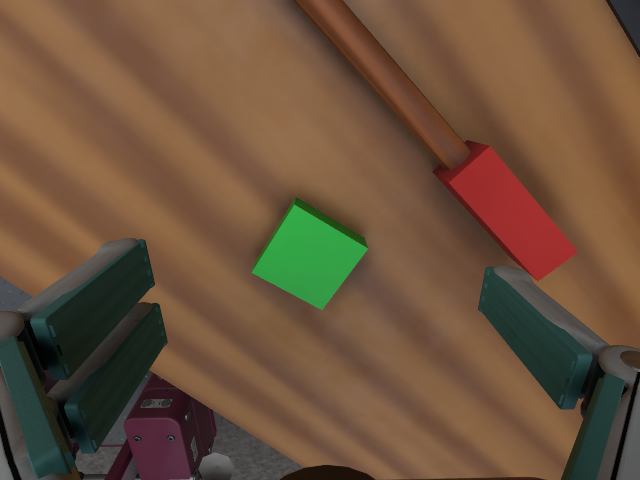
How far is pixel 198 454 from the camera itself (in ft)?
2.775

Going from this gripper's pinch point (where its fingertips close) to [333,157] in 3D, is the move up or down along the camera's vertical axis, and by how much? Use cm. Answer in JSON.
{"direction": "up", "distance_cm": 6.0}

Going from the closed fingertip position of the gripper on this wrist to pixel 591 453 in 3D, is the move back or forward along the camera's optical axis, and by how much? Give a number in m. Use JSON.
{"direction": "back", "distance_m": 0.070}

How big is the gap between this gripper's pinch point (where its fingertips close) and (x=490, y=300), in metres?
0.061

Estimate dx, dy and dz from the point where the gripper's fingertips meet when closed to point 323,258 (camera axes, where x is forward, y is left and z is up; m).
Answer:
(0.051, -0.002, 0.009)

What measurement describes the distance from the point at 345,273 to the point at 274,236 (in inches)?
1.66

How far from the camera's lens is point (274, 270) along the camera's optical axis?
0.184 m

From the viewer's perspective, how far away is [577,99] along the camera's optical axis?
0.167m

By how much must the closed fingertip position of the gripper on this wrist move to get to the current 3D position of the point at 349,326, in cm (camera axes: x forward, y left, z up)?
(8.4, -1.8, -3.4)

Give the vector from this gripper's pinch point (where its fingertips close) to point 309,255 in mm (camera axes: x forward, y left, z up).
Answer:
(50, 5, 11)

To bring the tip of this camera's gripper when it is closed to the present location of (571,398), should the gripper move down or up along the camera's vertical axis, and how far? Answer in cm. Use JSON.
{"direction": "down", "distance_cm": 2.1}

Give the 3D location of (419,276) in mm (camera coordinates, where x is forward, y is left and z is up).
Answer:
(203, -57, -21)

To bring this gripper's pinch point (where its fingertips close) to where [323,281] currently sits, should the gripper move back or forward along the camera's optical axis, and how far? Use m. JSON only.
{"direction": "forward", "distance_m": 0.056}

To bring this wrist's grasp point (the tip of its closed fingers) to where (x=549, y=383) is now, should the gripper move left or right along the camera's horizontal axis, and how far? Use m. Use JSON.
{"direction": "right", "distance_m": 0.061}

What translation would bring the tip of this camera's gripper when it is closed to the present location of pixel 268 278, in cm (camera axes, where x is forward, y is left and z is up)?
(5.5, 2.7, -0.2)

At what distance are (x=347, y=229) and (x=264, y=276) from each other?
5.1cm

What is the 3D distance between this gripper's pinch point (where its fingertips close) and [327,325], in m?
0.091

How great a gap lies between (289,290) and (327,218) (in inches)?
1.73

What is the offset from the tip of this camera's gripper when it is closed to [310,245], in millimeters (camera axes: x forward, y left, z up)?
(48, 5, 16)

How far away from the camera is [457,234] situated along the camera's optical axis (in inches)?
7.59
